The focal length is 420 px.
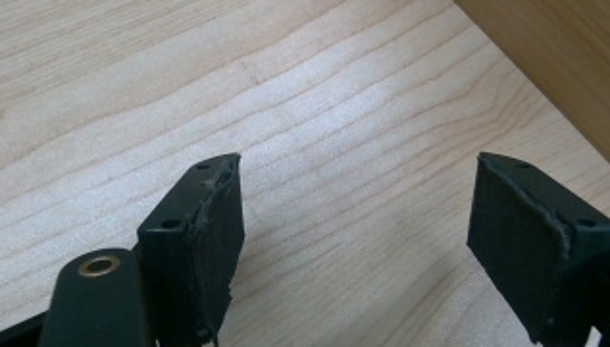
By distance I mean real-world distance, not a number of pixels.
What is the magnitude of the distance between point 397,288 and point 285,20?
9.4cm

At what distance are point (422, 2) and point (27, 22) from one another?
0.427 ft

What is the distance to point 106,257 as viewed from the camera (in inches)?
2.80

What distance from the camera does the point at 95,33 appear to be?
139 millimetres

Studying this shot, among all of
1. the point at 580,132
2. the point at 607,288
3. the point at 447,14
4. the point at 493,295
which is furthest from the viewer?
the point at 447,14

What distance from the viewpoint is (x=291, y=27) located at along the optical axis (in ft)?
0.46

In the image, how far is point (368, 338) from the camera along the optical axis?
0.329ft

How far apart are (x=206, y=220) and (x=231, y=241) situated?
0.052 ft

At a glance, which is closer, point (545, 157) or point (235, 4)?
point (545, 157)

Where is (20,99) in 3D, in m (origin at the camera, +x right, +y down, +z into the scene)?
(-0.083, -0.022, 0.128)

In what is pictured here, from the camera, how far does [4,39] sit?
137mm

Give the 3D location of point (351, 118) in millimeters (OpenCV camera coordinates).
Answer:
(14, -16, 127)

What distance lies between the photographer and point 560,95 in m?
0.12

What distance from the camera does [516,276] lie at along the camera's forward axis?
0.261 feet

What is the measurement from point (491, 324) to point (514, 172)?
0.04 m

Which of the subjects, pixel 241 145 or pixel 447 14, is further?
pixel 447 14

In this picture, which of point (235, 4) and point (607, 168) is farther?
point (235, 4)

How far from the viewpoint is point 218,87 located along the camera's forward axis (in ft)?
0.43

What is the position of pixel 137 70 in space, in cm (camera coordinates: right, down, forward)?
(-5.1, -3.1, 13.3)

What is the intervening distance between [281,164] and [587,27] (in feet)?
0.30

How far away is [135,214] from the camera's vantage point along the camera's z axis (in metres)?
0.11

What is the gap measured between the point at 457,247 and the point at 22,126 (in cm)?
12.7

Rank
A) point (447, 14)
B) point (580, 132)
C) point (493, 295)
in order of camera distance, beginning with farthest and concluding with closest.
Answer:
point (447, 14)
point (580, 132)
point (493, 295)
